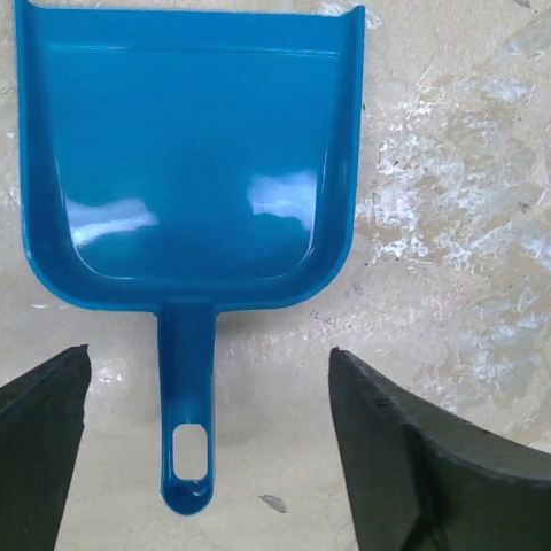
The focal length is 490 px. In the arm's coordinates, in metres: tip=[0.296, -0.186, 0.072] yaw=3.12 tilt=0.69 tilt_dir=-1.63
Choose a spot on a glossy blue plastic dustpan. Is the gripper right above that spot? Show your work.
Glossy blue plastic dustpan: pixel (188, 172)
Where the gripper would land: (209, 332)
Offset right in the picture ≈ -0.008 m
Offset up in the picture ≈ 0.058 m
Picture right, in the arm's axes = (cos(yaw), sin(yaw)) = (cos(3.12), sin(3.12)) = (-1.000, 0.022)
Picture up, in the arm's axes = (-sin(yaw), cos(yaw)) = (-0.022, -1.000)
Move = offset right · picture right + offset up · picture up = -0.008 · (-1.000, 0.022) + 0.058 · (-0.022, -1.000) = (0.007, -0.058) m
Target = tip + move = (0.296, -0.186) + (0.007, -0.058) = (0.303, -0.244) m
Length of the move = √(0.007² + (-0.058)²) = 0.058 m
Lined up (within 0.02 m)? 0.058 ≥ 0.02, so no
